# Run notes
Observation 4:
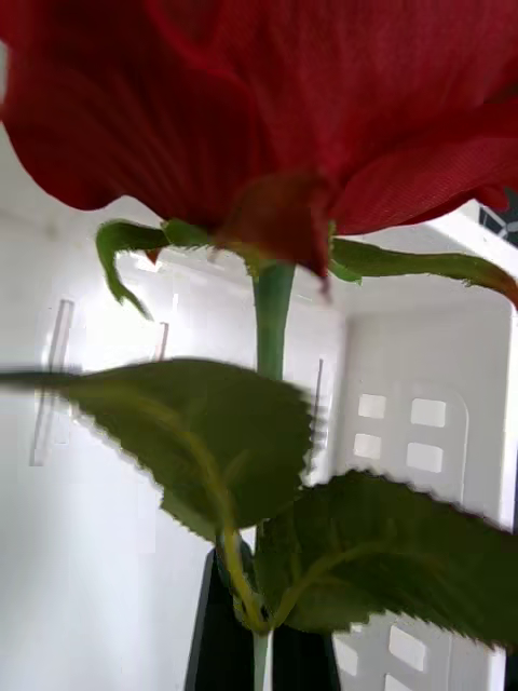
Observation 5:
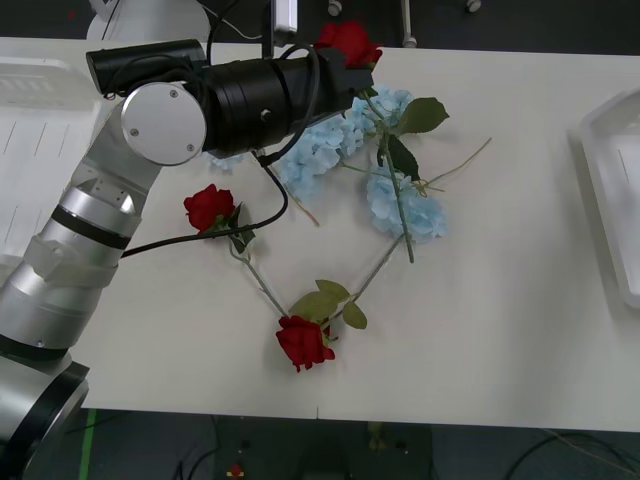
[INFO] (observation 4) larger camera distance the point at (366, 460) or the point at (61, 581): the point at (366, 460)
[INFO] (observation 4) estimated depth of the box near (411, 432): 0.241 m
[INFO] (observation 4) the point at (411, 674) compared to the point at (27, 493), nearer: the point at (27, 493)
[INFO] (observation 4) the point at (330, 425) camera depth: 0.283 m
